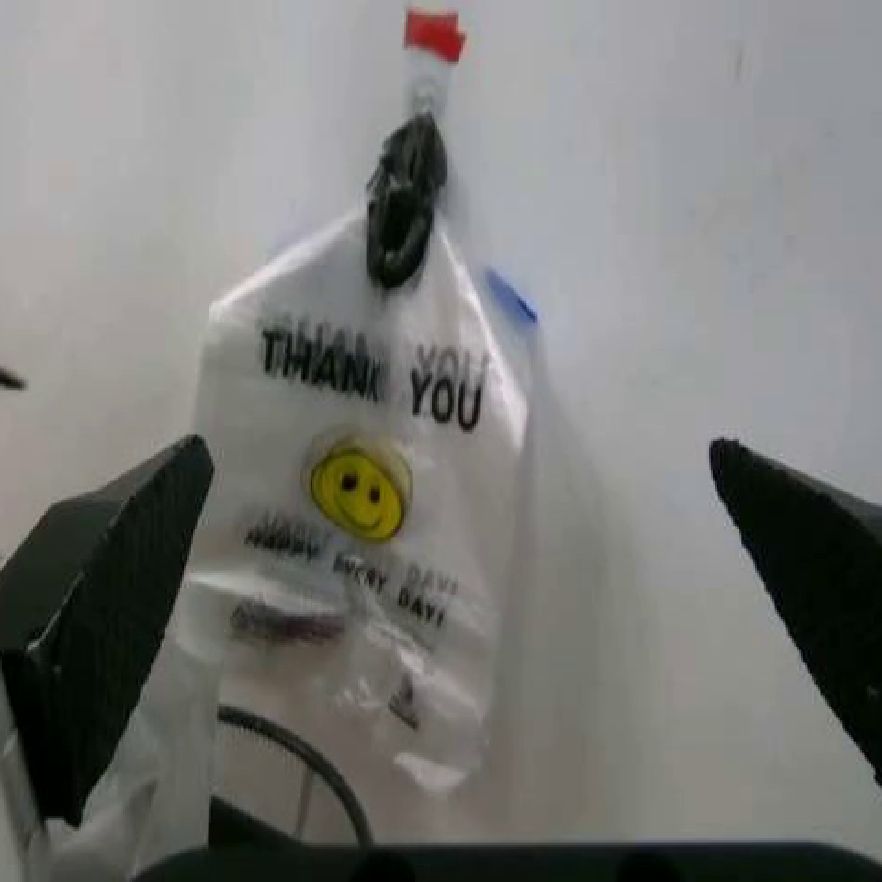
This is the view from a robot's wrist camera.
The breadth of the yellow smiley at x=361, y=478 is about 98 millimeters.
